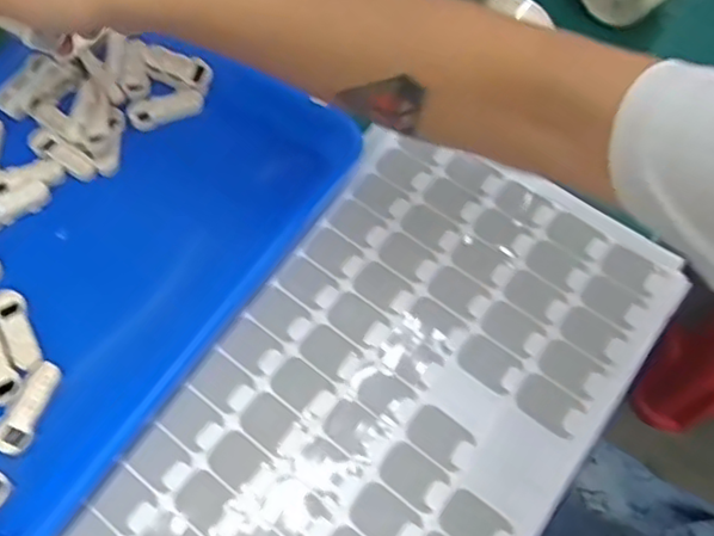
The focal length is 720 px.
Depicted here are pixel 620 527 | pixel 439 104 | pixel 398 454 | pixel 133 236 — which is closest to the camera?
pixel 439 104

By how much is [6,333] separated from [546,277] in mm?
321

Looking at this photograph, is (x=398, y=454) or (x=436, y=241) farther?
(x=436, y=241)

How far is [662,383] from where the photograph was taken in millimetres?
1156

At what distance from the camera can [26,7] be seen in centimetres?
37.6

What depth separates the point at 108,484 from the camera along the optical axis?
1.225 ft

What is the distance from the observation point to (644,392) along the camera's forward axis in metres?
1.171

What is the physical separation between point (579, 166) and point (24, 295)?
12.33 inches

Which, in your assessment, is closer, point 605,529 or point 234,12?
point 234,12

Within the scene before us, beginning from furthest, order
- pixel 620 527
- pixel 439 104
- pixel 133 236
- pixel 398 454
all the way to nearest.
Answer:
pixel 620 527
pixel 133 236
pixel 398 454
pixel 439 104

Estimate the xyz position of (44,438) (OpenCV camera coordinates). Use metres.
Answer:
(-0.172, 0.093, 0.382)

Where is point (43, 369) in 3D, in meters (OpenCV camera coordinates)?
(-0.178, 0.057, 0.390)

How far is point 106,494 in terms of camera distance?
1.215 ft

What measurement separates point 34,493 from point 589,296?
0.332 m

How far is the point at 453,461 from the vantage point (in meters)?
0.402

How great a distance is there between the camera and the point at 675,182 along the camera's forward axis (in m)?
0.298

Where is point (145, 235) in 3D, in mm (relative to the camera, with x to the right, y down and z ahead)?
(-141, -22, 455)

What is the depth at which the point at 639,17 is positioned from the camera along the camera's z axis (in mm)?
547

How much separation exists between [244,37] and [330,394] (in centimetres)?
20.0

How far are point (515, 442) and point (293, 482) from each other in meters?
0.121

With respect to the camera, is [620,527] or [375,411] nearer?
[375,411]

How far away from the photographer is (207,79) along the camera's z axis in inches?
19.30

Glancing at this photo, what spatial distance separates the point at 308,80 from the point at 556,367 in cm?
21.3
